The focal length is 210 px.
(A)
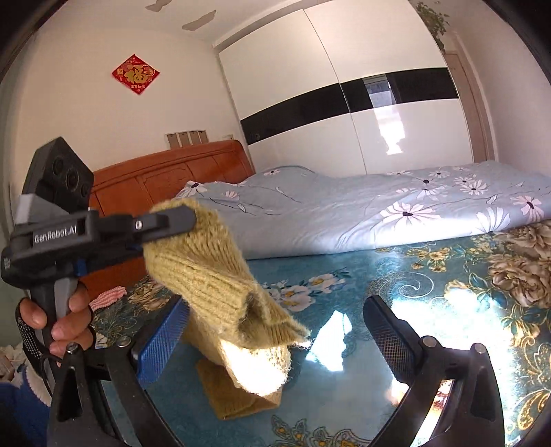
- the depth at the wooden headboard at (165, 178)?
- 108.5 centimeters
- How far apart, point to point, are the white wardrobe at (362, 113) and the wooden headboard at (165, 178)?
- 151.0 centimeters
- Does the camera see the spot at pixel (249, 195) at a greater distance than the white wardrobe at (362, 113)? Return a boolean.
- False
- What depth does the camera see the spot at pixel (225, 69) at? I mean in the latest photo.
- 166.9 centimeters
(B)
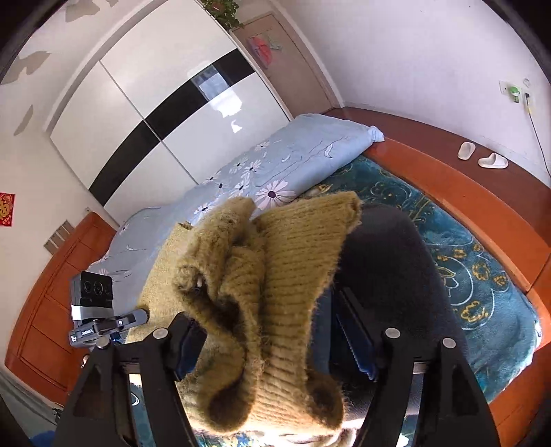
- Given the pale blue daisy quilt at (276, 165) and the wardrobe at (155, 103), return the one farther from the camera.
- The wardrobe
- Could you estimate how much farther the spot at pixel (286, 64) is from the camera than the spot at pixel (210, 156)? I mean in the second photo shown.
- 67.1 centimeters
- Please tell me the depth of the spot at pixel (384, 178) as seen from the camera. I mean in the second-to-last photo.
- 110.6 centimeters
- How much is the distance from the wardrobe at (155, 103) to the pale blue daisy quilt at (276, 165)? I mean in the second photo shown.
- 142.1 centimeters
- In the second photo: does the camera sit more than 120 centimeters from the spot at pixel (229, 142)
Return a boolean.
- True
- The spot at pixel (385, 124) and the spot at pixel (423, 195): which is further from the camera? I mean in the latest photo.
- The spot at pixel (385, 124)
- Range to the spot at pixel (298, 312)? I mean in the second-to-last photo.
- 41.7 centimeters
